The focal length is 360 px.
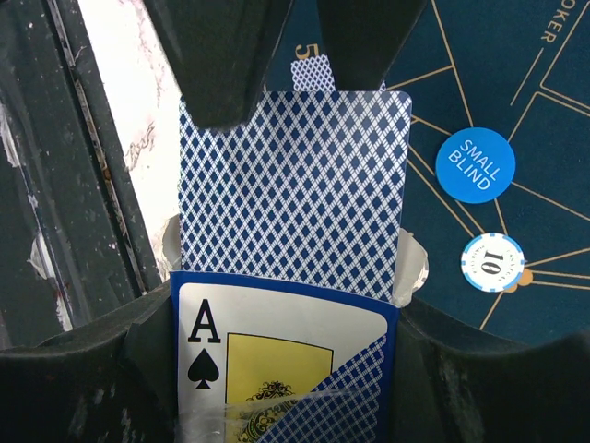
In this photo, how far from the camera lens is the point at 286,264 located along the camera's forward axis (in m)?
0.097

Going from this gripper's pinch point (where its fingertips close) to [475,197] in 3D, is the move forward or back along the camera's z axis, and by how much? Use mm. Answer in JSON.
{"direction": "forward", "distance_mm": 89}

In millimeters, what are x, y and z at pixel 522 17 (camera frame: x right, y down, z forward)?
(147, -135, 235)

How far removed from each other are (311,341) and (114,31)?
302mm

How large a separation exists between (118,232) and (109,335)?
24.3cm

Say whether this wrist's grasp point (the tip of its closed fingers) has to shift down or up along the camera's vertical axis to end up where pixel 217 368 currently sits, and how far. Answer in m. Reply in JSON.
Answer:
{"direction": "down", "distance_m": 0.022}

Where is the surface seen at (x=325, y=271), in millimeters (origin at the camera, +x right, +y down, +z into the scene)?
(7, 12, 95)

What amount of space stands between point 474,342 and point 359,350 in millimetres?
35

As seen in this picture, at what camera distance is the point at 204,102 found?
2.63 inches

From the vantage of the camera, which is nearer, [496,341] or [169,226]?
[496,341]

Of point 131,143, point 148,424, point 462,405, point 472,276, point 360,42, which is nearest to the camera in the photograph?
point 462,405

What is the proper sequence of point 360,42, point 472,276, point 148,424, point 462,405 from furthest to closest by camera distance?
1. point 472,276
2. point 360,42
3. point 148,424
4. point 462,405

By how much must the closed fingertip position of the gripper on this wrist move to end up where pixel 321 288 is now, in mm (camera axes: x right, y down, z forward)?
(12, -3, -54)

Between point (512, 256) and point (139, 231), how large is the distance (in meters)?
0.276

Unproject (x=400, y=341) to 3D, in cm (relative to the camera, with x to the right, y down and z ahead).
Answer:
(2.5, 2.8, 8.7)

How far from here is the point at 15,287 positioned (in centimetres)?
30.5

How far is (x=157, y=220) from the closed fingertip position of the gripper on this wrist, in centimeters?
17.4

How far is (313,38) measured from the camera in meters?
0.255

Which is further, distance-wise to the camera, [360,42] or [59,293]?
[59,293]

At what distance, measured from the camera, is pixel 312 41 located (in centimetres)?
25.5

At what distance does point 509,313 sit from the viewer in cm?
24.3

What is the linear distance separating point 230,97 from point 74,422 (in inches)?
2.49

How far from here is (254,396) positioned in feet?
0.339

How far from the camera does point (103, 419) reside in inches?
2.71

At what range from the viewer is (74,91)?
29.4 cm

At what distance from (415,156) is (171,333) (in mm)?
202

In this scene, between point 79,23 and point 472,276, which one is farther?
point 79,23
